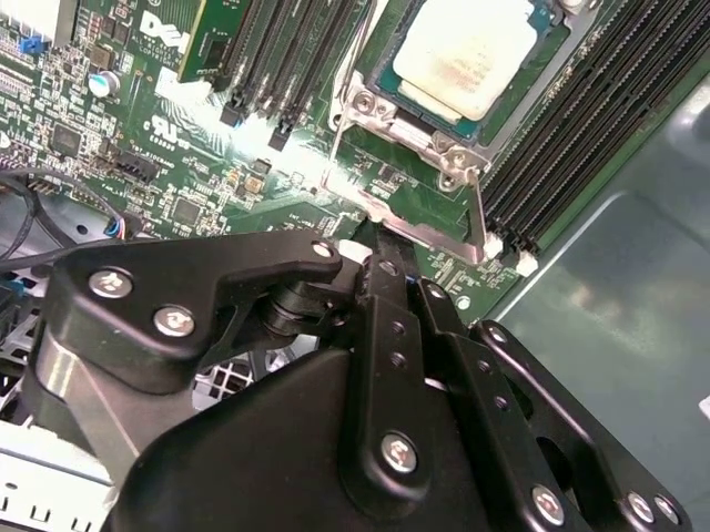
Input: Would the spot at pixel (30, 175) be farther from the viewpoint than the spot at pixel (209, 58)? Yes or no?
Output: yes
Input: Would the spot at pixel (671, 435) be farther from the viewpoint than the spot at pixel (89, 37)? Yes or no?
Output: no
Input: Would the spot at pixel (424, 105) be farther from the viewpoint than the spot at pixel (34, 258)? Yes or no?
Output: no
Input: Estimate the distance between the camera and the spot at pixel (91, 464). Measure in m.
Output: 0.190 m
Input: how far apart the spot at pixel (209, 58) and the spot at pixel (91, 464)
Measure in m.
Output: 0.176 m
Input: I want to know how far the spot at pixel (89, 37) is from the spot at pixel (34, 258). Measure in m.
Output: 0.103 m
